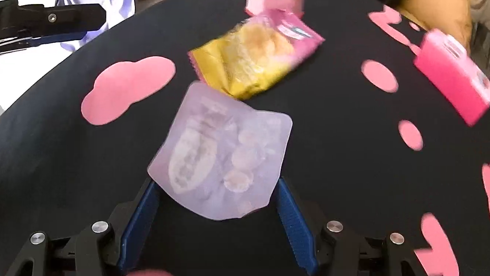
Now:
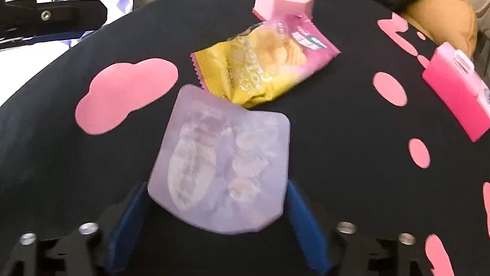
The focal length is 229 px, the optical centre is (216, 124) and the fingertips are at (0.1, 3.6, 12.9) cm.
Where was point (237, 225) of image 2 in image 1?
[225, 213]
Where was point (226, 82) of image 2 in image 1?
[223, 76]
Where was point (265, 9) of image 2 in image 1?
[256, 7]
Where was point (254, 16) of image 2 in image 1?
[246, 14]
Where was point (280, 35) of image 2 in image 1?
[266, 29]
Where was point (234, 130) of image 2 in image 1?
[237, 126]
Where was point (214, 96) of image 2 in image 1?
[216, 91]
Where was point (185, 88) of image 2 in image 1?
[193, 85]
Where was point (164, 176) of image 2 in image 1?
[166, 161]
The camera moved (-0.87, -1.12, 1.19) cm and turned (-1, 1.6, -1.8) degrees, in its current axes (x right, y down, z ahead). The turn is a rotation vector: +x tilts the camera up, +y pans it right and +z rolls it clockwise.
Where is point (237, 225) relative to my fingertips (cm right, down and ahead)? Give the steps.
Match in image 1: (225, 213)
Lens distortion: too large to triangulate
Depth by eye ~ 11.1 cm
Right of the camera ~ 1.1 cm
Down from the camera ~ 5.2 cm
Offset = (right, down, depth) - fingertips = (1.1, 5.2, 11.1) - (0.1, 3.6, 12.9) = (1.0, 1.6, -1.8) cm
Would closing now pinch that exact spot? maybe
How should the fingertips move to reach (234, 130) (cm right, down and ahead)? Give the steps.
Match in image 1: (237, 126)
Lens distortion: small
Without the rotation = (237, 126) rotated by (1, -1.6, 1.8) degrees = (231, 123)
Parallax in y = 123 - 130 = -7 px, too small to triangulate
Depth by eye ~ 13.6 cm
Right of the camera = (x - centre x) * depth / focal length = (234 - 216) * 13.6 / 229 = 1.1 cm
Down from the camera = (y - centre y) * depth / focal length = (130 - 124) * 13.6 / 229 = 0.4 cm
Offset = (right, down, depth) - fingertips = (1.1, 0.4, 13.6) - (0.1, 3.6, 12.9) = (1.0, -3.2, 0.7) cm
Would closing now pinch that exact spot? no
